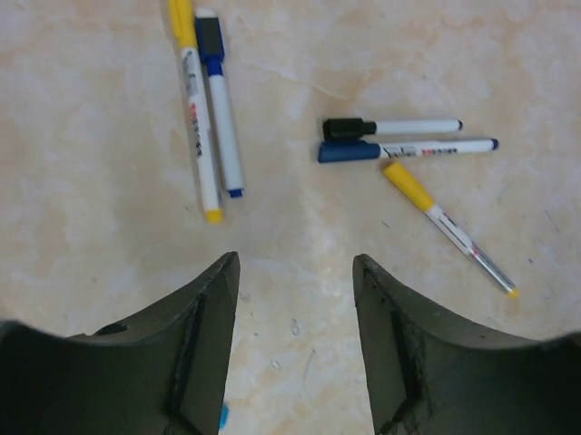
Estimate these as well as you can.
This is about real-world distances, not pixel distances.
### How far is pixel column 244, row 232 to pixel column 473, row 362? No need to be exact.
0.18 metres.

### Next, the distance between pixel column 141, row 19 and pixel column 443, row 209. No need to be exact.
0.23 metres.

### Say the depth of pixel column 473, row 362. No need to be exact.
0.05 metres.

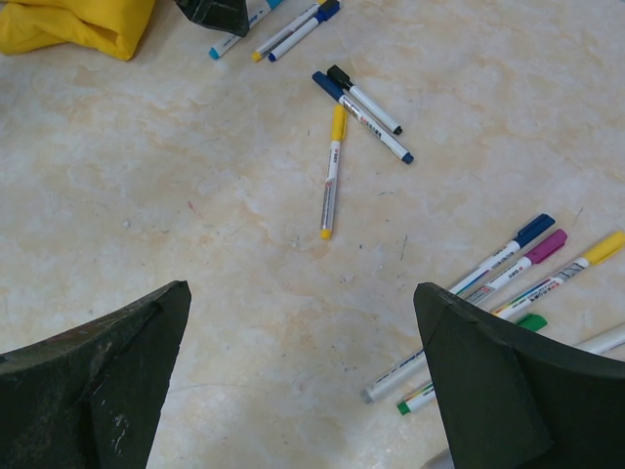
### How far is pixel column 179, row 106 to pixel column 542, row 380? No need to be exact.
0.43 metres.

### Next, the distance between pixel column 563, row 143 and pixel column 612, row 257. No need to be exact.
0.12 metres.

### Say the depth of pixel column 179, row 106. No need to be exact.
0.42 metres.

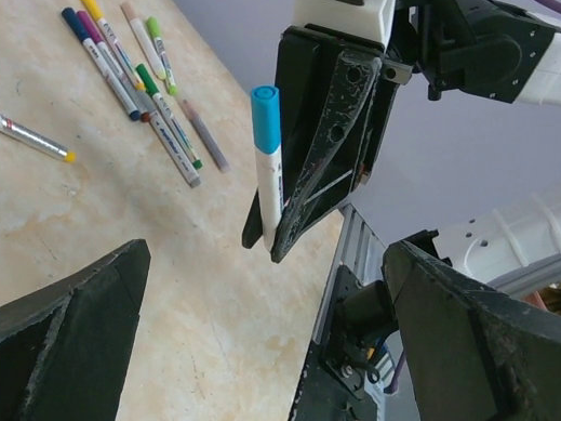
### How far is pixel column 35, row 144 to pixel column 173, row 259? No need to be exact.
0.14 metres.

### Next, the distance between pixel column 361, row 302 and pixel column 338, row 184. No need to be exact.
0.27 metres.

### Say the depth of pixel column 378, row 185. No need to be exact.
0.79 metres.

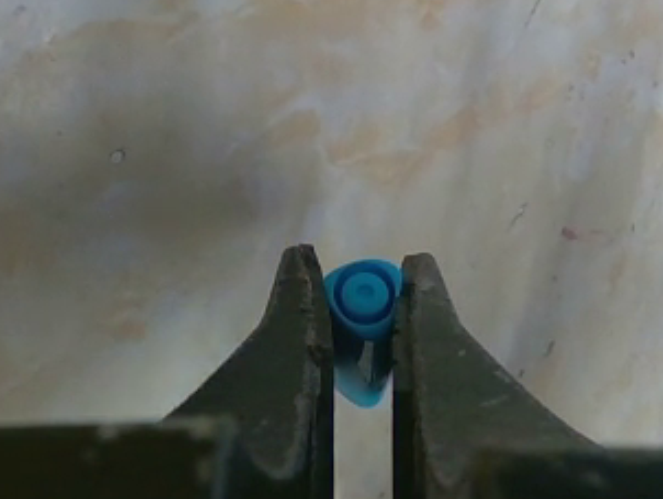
### How far is pixel column 88, row 18 to pixel column 607, row 183? No need to be exact.
0.18 metres.

### Next, the distance between pixel column 69, row 42 and pixel column 462, row 280. No need to be exact.
0.12 metres.

### Say the depth of pixel column 409, row 275. No need to be exact.
0.13 metres.

